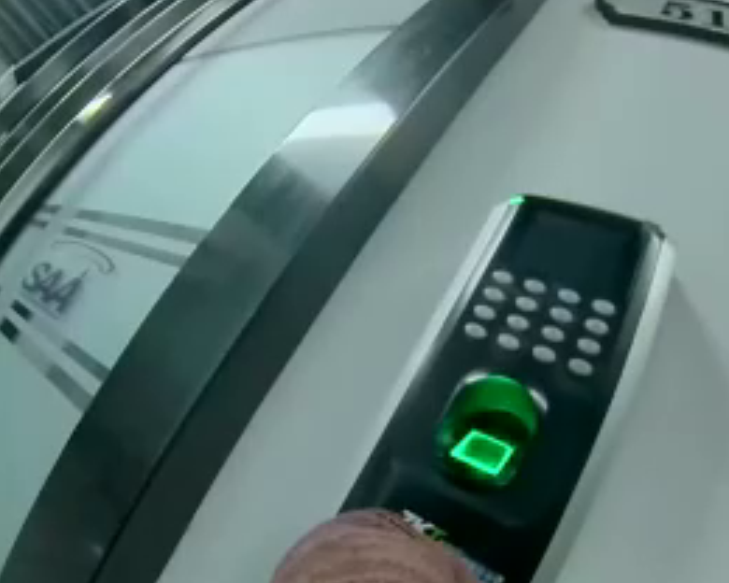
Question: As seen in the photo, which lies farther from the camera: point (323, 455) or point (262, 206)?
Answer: point (262, 206)

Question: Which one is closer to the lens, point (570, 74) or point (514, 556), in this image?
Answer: point (514, 556)

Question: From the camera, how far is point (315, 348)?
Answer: 9 inches

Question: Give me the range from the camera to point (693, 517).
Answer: 5 inches

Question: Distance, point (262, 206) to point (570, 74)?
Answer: 10 inches

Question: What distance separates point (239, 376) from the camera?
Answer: 8 inches

